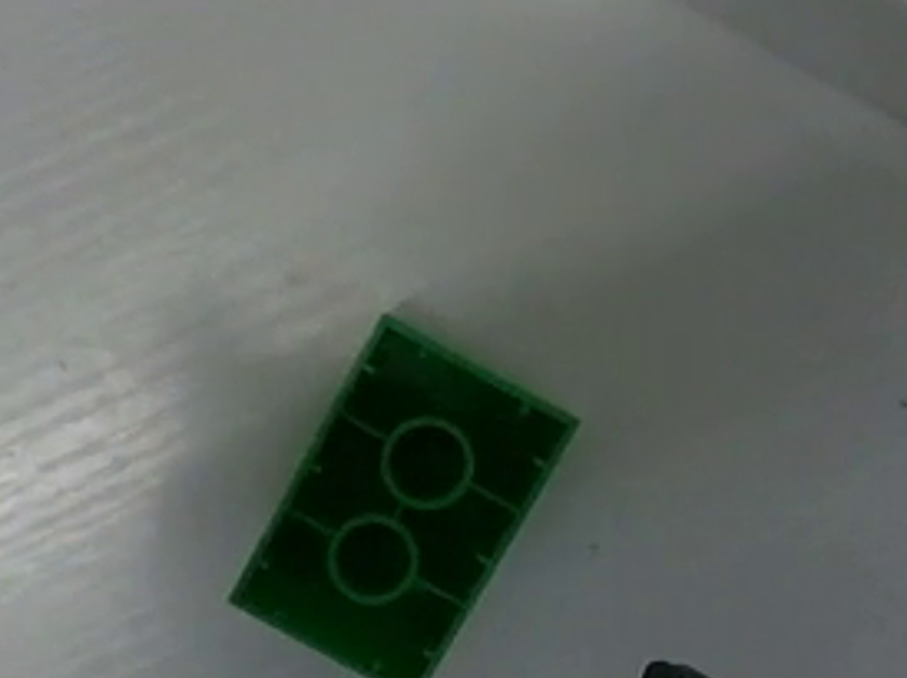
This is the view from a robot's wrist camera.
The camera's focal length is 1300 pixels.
Q1. Can the hand, opened 0.078m, get around the dark green lego seen at (431, 458)?
A1. Yes.

Q2. how big is the dark green lego seen at (431, 458) lengthwise
A2. 0.047m.

Q3. Need depth of the dark green lego seen at (431, 458) from the camera.
A3. 0.191m.

